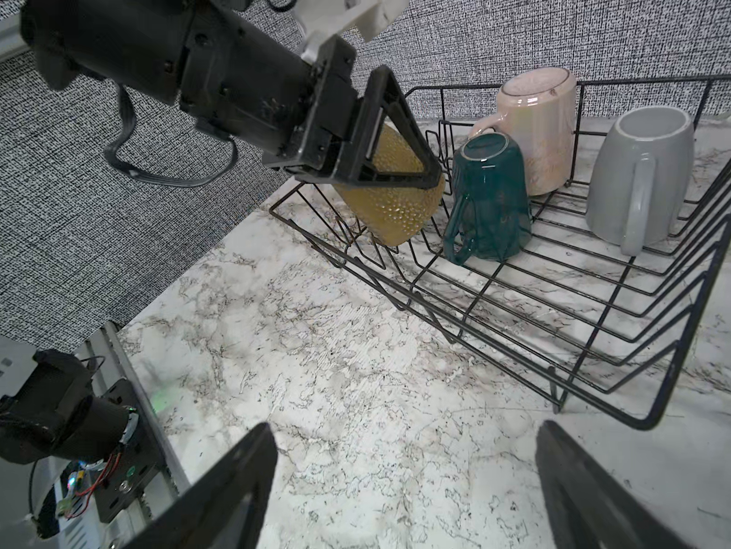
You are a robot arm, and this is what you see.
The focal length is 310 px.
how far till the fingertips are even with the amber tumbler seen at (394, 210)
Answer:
158 millimetres
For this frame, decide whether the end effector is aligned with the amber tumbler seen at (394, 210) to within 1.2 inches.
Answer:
yes
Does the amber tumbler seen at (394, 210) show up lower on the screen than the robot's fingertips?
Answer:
no
